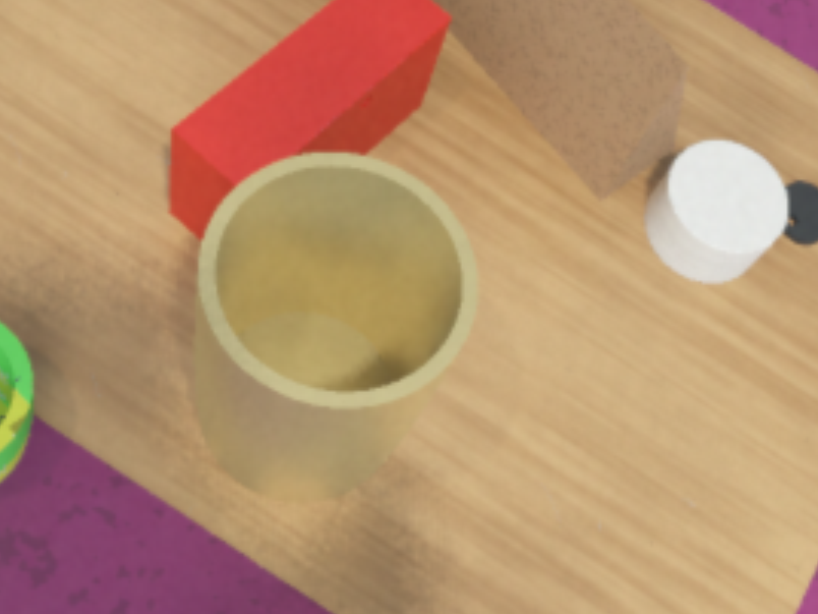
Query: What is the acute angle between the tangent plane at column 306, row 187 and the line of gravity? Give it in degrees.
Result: ~0°
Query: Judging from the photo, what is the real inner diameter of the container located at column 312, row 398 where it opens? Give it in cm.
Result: ~5.9 centimeters
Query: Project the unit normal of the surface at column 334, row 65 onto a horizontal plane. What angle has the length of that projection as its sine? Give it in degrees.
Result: ~0°
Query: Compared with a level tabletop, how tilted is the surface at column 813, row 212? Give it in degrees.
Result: ~0°
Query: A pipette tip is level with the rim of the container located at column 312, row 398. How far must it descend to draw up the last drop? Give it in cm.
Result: ~8.5 centimeters
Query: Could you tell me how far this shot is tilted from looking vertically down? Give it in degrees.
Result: ~26°
